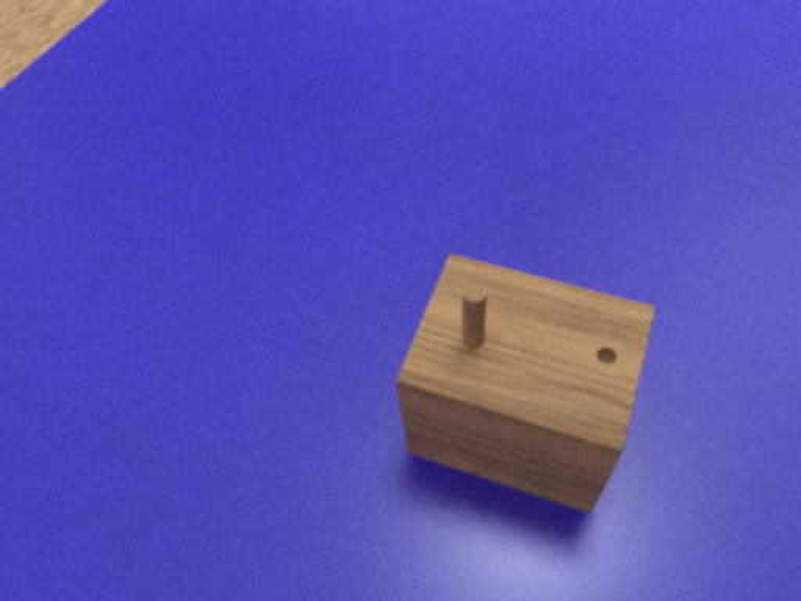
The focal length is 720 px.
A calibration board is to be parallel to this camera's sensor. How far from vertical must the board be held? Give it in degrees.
roughly 57°
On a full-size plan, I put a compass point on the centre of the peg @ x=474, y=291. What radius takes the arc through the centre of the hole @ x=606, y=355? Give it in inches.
roughly 1.8 inches
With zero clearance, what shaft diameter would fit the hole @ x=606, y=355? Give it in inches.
roughly 0.3 inches
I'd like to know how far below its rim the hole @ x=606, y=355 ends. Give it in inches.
roughly 0.2 inches
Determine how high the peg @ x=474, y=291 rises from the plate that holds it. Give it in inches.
roughly 1.2 inches
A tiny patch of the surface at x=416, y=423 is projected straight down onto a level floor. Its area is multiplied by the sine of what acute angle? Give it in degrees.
roughly 0°
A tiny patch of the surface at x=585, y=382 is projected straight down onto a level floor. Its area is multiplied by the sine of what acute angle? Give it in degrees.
roughly 90°
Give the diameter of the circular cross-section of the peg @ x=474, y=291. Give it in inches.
roughly 0.3 inches
